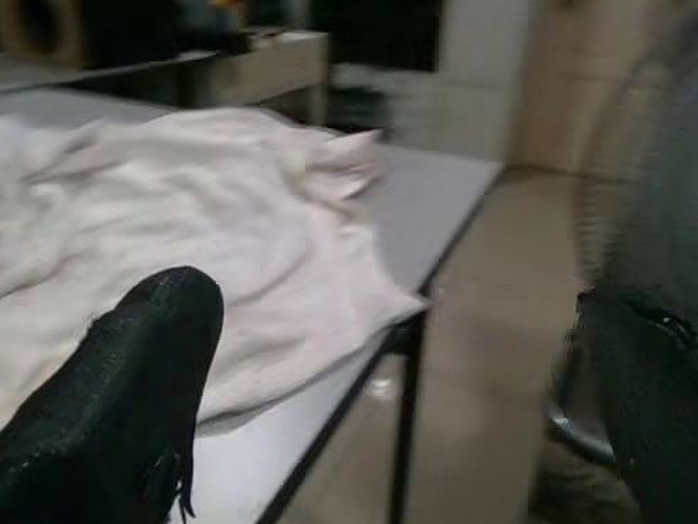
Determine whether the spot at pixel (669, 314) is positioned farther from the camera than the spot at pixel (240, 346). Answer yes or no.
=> No
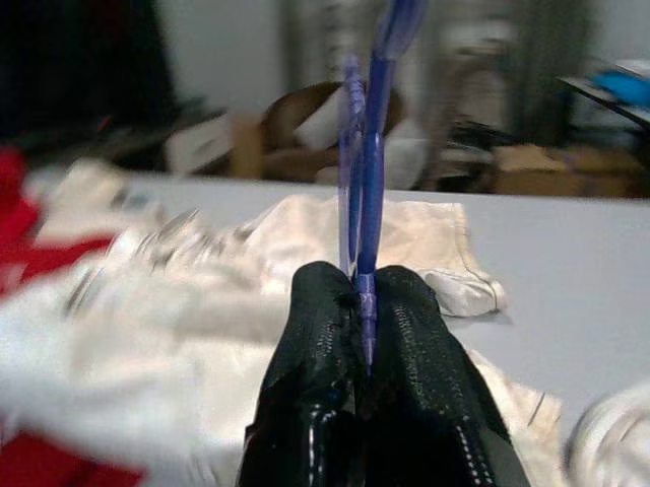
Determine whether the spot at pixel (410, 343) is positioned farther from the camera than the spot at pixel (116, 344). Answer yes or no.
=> No
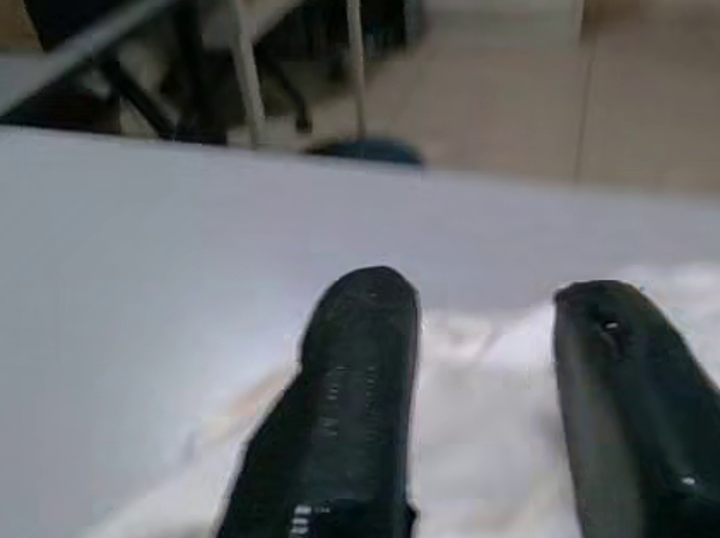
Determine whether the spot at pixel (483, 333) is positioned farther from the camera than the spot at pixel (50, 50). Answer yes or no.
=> No
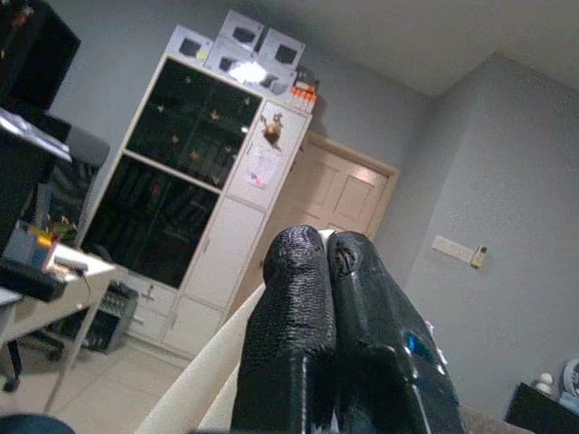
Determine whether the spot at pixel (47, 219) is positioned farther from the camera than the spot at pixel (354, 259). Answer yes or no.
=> Yes
